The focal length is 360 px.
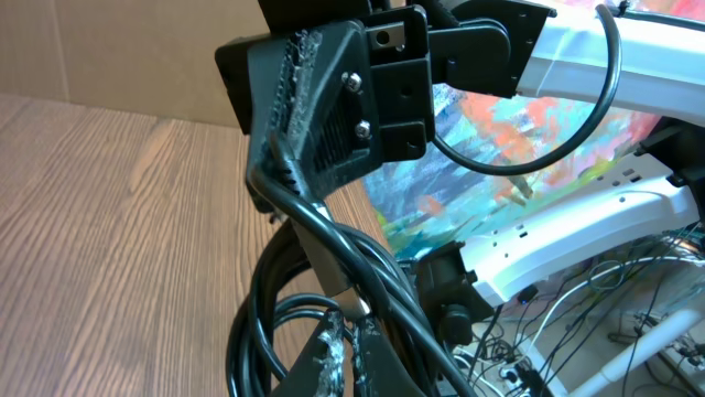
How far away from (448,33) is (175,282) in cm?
42.8

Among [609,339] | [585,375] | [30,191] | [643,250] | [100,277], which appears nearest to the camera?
[100,277]

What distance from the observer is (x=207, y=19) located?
0.650 m

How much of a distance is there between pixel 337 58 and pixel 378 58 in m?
0.040

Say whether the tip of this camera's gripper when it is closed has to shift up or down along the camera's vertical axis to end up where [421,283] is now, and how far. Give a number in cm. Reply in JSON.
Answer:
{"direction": "down", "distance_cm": 6.2}

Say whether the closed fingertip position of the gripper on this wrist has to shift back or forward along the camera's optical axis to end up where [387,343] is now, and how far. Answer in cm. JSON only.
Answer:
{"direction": "back", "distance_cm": 2.3}

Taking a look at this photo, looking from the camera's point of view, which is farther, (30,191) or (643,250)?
(643,250)

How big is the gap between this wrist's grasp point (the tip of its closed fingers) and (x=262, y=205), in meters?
0.049

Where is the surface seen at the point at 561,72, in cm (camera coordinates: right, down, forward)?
(14.6, -8.9, 25.0)

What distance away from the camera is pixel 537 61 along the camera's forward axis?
0.798ft

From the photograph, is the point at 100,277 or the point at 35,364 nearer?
the point at 35,364

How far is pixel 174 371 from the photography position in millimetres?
375

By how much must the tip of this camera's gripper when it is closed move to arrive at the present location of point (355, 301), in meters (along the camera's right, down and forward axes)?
(0.001, -0.005, 0.006)

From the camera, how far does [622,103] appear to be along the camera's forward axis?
269mm

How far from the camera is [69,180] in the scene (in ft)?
1.753

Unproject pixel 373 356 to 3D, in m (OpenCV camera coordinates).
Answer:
(0.004, 0.029, 0.067)

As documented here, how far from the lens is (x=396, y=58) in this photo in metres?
0.167

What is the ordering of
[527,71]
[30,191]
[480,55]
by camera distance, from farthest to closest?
[30,191] > [527,71] > [480,55]

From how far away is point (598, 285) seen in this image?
1223mm

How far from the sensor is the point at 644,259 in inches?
43.66

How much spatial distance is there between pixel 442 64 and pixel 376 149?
0.304ft

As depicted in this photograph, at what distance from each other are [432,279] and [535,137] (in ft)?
2.728

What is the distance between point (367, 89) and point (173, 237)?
453mm

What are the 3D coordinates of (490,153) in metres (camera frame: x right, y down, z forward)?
(0.401, -0.132, 1.046)

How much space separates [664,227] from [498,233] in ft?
0.465

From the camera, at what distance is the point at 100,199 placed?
0.524 m

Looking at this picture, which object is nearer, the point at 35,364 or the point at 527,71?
the point at 527,71
